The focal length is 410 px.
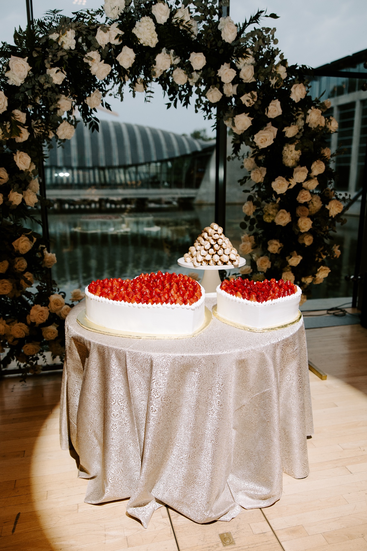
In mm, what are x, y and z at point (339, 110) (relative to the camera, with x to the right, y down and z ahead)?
(1606, -1701, 4215)

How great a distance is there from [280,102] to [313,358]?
212 cm

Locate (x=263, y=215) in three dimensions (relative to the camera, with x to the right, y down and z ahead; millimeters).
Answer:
(638, -480, 3244)

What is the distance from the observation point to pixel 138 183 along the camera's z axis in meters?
3.88

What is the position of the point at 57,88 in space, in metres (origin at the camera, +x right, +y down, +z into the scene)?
(-0.81, -1.19, 2.61)

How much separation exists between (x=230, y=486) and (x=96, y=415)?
0.72 metres

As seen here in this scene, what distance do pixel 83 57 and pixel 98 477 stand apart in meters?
2.47

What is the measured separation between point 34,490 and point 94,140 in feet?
9.05

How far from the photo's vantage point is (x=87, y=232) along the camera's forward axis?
4.03 meters

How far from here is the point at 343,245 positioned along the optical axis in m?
5.10

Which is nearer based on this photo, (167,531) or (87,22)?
(167,531)

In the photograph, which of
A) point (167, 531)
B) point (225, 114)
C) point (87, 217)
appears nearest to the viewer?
point (167, 531)

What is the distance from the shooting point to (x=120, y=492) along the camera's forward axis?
1.91 meters

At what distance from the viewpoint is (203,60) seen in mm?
2719

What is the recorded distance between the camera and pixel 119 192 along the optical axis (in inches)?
153

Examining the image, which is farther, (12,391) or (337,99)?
(337,99)

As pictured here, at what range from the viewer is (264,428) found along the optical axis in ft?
6.08

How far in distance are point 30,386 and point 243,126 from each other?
99.0 inches

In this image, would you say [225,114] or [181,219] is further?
[181,219]

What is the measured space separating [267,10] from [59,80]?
1.61 m

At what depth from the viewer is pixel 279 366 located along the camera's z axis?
1897 mm

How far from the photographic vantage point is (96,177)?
12.4ft

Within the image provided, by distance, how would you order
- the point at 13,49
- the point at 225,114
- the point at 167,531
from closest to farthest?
the point at 167,531 → the point at 13,49 → the point at 225,114
